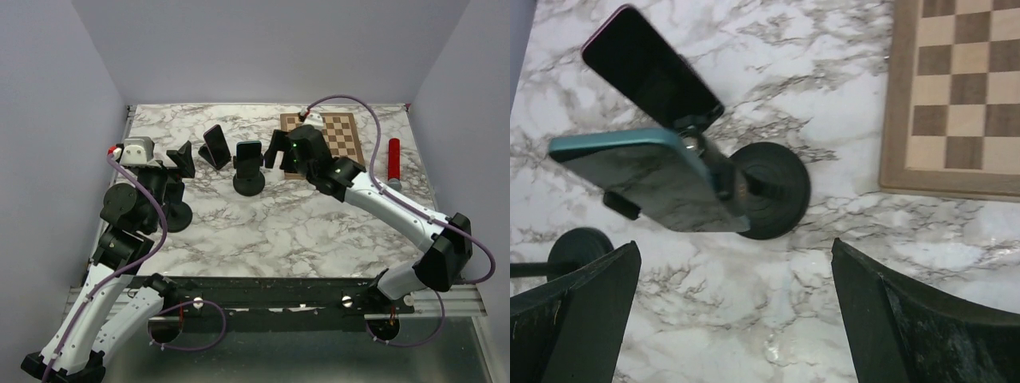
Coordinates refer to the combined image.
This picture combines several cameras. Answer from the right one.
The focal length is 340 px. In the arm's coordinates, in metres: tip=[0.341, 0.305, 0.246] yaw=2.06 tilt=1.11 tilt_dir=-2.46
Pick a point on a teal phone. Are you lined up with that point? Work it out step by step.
Teal phone: pixel (639, 171)
Spot straight below the gripper: (819, 266)
Error right in the image: about -0.052 m
Error up in the image: about 0.042 m
Image right, in the arm's axes = (cos(yaw), sin(yaw)) = (cos(2.06), sin(2.06)) = (-0.470, 0.883)
Image up, in the arm's axes = (-sin(yaw), cos(yaw)) = (-0.883, -0.470)
Move = error right * image right + error up * image up = -0.052 * (-0.470, 0.883) + 0.042 * (-0.883, -0.470) = (-0.013, -0.066) m
Target = tip + move = (0.341, 0.305) + (-0.013, -0.066) = (0.328, 0.239) m
Distance to move = sqrt((-0.013)^2 + (-0.066)^2) = 0.067 m
Lined up (within 0.02 m)? 0.067 >= 0.02, so no
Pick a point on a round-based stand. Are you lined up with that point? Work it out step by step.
Round-based stand: pixel (772, 191)
Spot straight below the gripper: (819, 266)
Error right in the image: about -0.046 m
Error up in the image: about 0.082 m
Image right, in the arm's axes = (cos(yaw), sin(yaw)) = (cos(2.06), sin(2.06)) = (-0.470, 0.883)
Image up, in the arm's axes = (-sin(yaw), cos(yaw)) = (-0.883, -0.470)
Move = error right * image right + error up * image up = -0.046 * (-0.470, 0.883) + 0.082 * (-0.883, -0.470) = (-0.051, -0.079) m
Target = tip + move = (0.341, 0.305) + (-0.051, -0.079) = (0.290, 0.226) m
Distance to move = sqrt((-0.051)^2 + (-0.079)^2) = 0.094 m
Lined up (within 0.02 m)? 0.094 >= 0.02, so no
